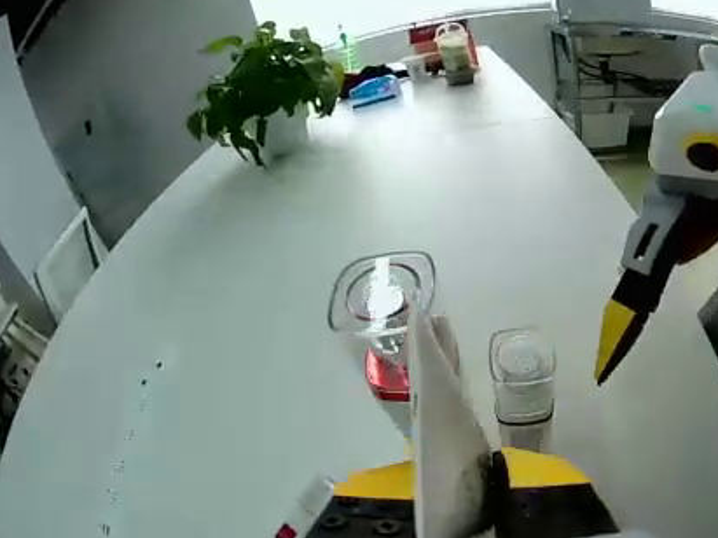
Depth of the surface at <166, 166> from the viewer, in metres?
2.587 m
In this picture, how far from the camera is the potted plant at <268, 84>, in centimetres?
69.7 cm
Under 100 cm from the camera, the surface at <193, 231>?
yes
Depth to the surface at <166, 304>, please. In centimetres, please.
53.1 cm
